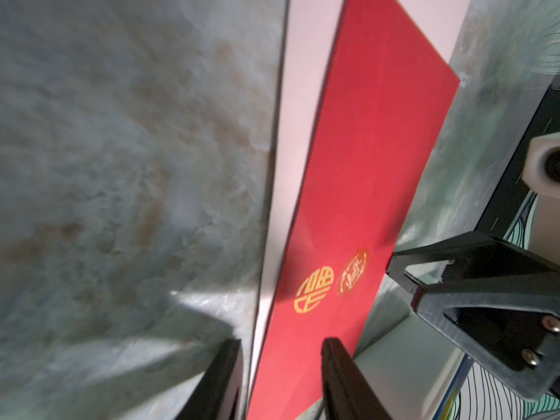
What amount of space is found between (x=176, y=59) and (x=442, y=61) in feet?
0.45

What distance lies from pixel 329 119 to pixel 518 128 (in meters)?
0.42

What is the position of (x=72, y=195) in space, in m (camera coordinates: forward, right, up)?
(0.047, -0.041, 0.003)

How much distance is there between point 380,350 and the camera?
23.0 centimetres

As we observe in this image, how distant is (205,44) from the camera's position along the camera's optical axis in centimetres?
5.2

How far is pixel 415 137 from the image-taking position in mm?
133

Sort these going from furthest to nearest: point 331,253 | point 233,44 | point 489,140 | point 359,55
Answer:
point 489,140
point 331,253
point 359,55
point 233,44

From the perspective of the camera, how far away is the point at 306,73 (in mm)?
71

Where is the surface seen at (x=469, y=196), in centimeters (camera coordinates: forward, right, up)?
(29.9, 24.2, 1.7)

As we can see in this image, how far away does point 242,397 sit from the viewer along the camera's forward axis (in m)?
0.12

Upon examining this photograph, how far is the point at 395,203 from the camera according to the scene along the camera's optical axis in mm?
150

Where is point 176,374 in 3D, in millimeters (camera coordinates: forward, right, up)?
(82, -36, -54)

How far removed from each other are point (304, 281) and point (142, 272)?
0.238 ft

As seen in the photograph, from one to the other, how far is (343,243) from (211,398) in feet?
0.28

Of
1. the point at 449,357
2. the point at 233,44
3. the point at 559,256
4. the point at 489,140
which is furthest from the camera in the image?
the point at 489,140

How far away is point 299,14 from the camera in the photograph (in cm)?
6.3

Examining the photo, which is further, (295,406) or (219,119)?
(295,406)

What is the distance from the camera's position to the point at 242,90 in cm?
6.1

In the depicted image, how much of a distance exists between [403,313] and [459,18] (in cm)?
28.1

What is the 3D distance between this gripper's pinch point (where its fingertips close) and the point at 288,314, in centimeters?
2.1

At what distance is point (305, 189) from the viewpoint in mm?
90

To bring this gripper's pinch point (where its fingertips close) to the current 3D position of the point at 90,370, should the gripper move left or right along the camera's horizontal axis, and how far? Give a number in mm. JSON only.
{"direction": "left", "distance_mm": 51}

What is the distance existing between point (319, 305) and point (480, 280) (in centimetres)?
10.4

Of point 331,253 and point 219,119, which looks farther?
point 331,253

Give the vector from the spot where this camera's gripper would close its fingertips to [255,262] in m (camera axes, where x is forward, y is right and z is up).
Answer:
(-0.007, -0.010, 0.034)

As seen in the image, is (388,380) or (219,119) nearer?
(219,119)

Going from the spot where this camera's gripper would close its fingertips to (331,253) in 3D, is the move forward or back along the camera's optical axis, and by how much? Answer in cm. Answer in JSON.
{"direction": "forward", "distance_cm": 2.6}
